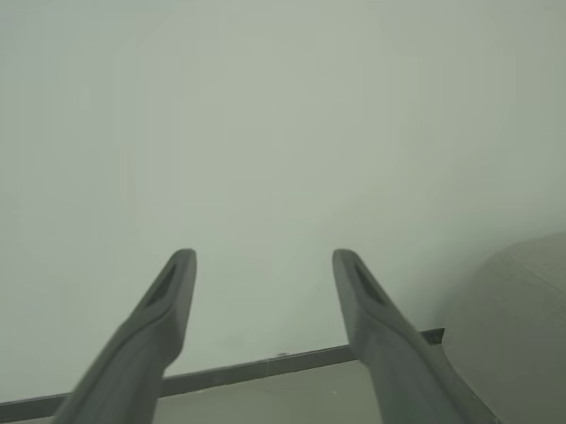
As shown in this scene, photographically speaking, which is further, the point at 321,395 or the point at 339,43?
the point at 321,395

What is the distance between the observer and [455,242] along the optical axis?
682 mm

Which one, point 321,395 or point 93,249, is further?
point 321,395

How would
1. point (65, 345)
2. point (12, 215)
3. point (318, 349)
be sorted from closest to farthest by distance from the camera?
1. point (12, 215)
2. point (65, 345)
3. point (318, 349)

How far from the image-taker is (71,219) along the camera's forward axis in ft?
1.541

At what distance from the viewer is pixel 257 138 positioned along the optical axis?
1.605 ft

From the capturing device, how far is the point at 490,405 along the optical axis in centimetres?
52.3

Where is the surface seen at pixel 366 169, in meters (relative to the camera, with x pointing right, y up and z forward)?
(0.134, 0.068, 0.558)

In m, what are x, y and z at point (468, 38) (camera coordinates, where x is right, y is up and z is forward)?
(0.272, 0.254, 0.502)

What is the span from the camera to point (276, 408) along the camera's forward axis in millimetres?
629

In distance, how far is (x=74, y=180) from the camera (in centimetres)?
44.9

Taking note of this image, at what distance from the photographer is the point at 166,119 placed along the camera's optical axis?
0.446m

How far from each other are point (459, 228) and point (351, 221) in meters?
0.233

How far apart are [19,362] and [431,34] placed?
0.824 metres

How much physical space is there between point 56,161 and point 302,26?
36.1cm

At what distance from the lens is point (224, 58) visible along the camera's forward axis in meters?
0.432

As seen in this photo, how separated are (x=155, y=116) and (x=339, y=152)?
0.889 ft

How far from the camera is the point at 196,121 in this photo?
458 mm

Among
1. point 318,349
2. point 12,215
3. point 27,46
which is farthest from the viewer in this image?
point 318,349

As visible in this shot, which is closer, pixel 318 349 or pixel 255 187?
pixel 255 187

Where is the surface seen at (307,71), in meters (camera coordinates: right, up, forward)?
(0.034, 0.190, 0.466)

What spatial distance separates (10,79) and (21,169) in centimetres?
11.1

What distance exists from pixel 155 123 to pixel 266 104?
0.150 metres
